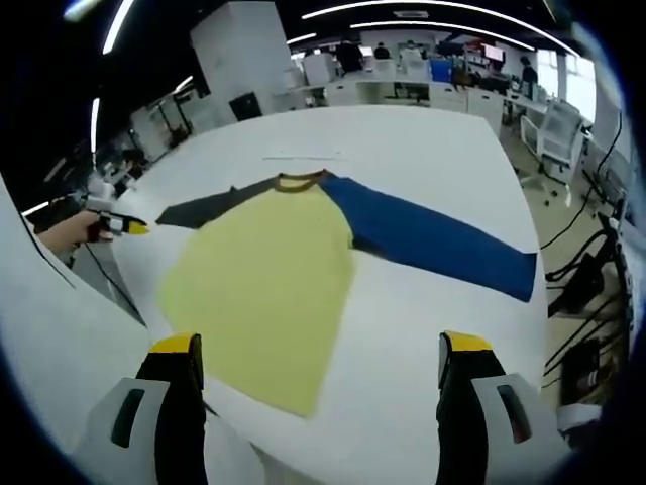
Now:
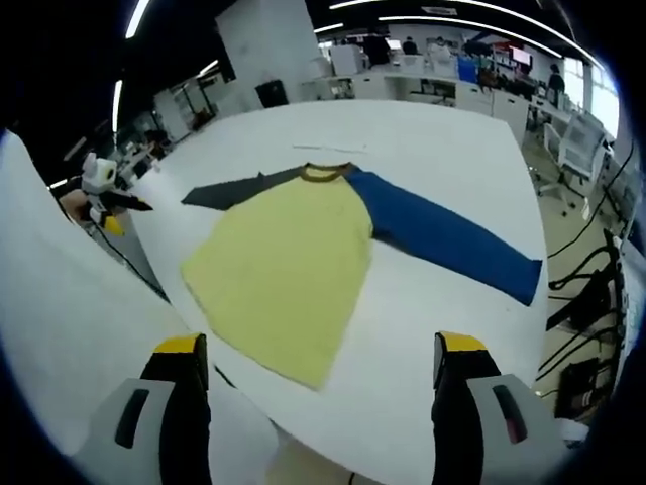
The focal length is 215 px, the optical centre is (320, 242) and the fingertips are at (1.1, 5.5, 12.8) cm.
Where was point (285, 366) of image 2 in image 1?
[271, 395]
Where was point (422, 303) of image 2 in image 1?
[412, 313]
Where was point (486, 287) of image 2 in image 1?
[478, 288]
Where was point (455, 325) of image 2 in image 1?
[456, 326]
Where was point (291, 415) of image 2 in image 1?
[281, 444]
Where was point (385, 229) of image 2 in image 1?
[365, 237]
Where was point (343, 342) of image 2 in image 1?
[331, 364]
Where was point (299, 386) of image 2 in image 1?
[288, 415]
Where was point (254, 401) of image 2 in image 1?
[241, 432]
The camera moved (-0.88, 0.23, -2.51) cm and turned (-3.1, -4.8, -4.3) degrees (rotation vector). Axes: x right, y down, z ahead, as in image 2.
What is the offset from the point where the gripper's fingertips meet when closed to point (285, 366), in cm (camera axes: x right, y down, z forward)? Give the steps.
In image 1: (271, 395)
Lens distortion: too large to triangulate
Depth by eye ≈ 23.5 cm
Right of the camera ≈ -4.4 cm
Down from the camera ≈ 15.5 cm
From the fingertips = (right, down, depth) - fingertips = (-4.4, 15.5, 23.5) - (1.1, 5.5, 12.8) = (-5.5, 10.0, 10.7) cm
Would closing now pinch that exact spot? no
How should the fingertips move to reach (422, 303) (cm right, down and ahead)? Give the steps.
In image 1: (412, 313)
Lens distortion: too large to triangulate
Depth by eye ≈ 24.7 cm
Right of the camera ≈ 13.2 cm
Down from the camera ≈ 7.8 cm
From the fingertips = (right, down, depth) - fingertips = (13.2, 7.8, 24.7) - (1.1, 5.5, 12.8) = (12.1, 2.3, 11.9) cm
Would closing now pinch that exact spot? no
